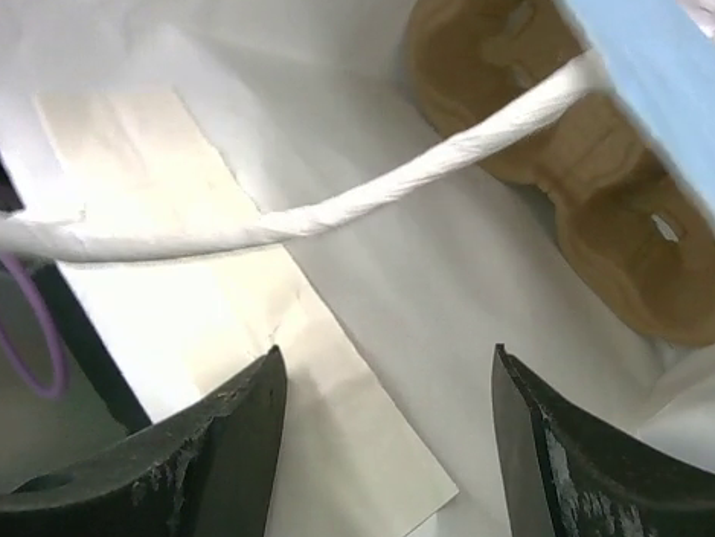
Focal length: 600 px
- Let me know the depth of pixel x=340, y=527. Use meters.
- 0.15 m.
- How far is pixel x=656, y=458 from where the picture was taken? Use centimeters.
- 8 cm.
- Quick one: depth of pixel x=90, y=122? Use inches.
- 7 in.
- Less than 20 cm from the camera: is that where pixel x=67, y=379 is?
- No.
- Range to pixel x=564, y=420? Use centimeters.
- 10 cm.
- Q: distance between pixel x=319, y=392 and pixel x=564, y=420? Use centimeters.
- 8 cm.
